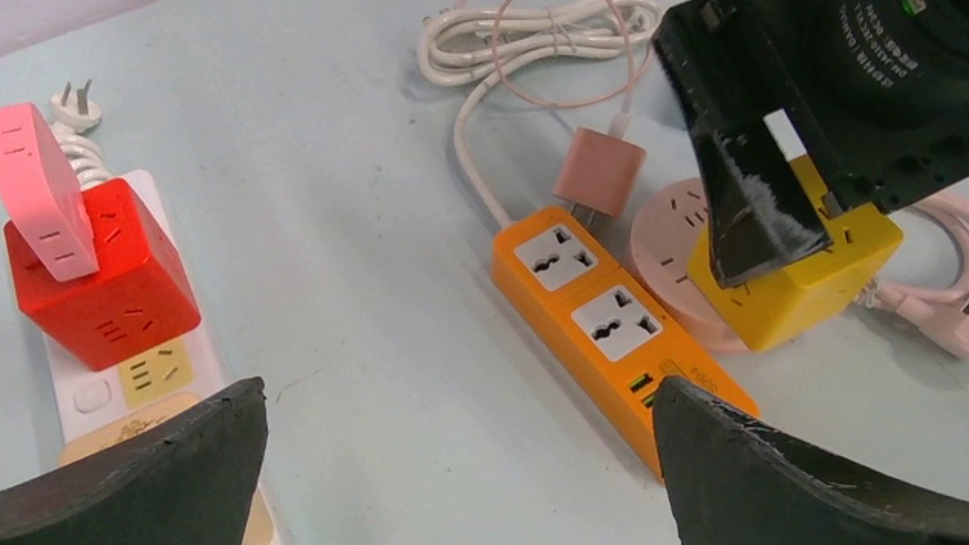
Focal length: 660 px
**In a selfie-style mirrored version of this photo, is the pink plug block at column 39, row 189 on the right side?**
yes

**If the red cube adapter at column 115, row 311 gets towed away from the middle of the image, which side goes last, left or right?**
right

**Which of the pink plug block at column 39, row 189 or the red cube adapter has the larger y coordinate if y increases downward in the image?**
the red cube adapter

